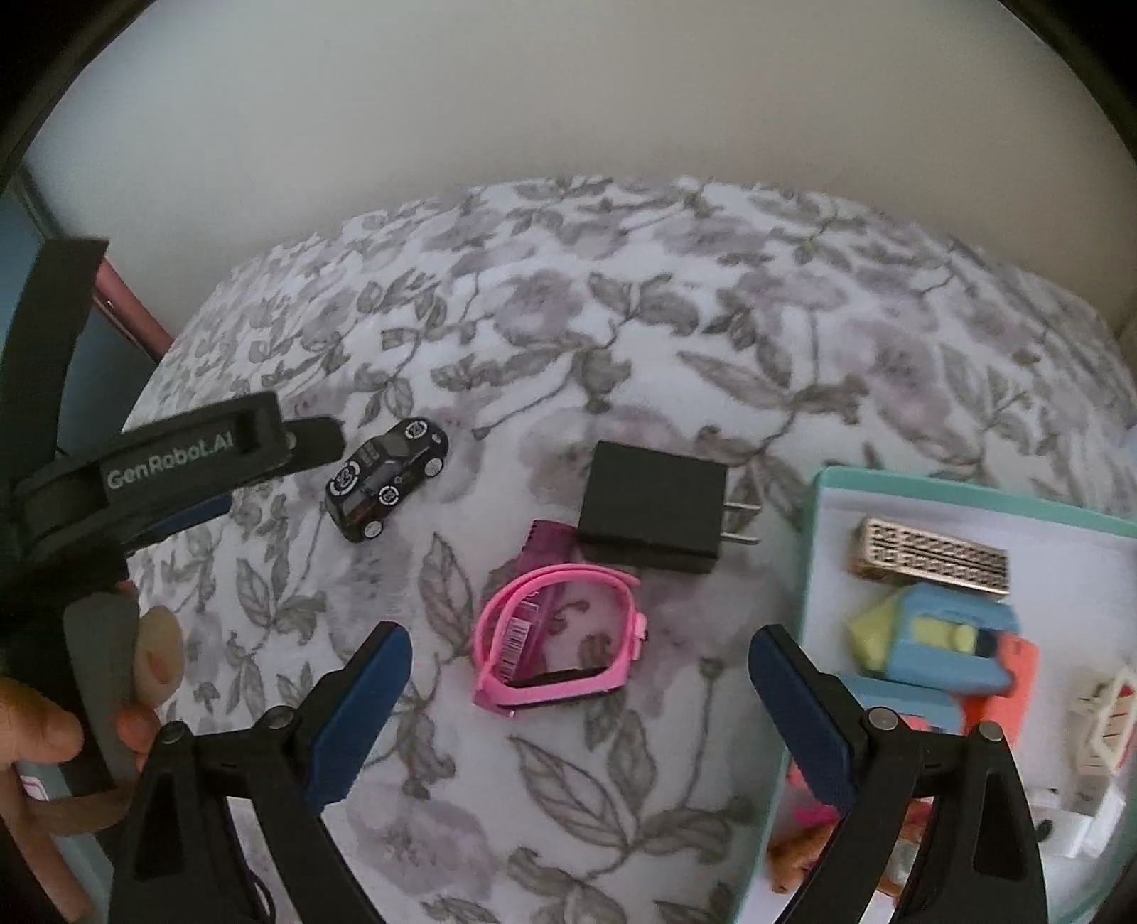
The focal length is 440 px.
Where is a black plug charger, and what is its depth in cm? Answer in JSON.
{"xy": [653, 508], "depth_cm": 15.3}
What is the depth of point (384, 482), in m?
0.193
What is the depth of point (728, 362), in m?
0.201
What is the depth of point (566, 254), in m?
0.267
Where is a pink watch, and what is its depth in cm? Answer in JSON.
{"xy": [515, 620], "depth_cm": 16.2}
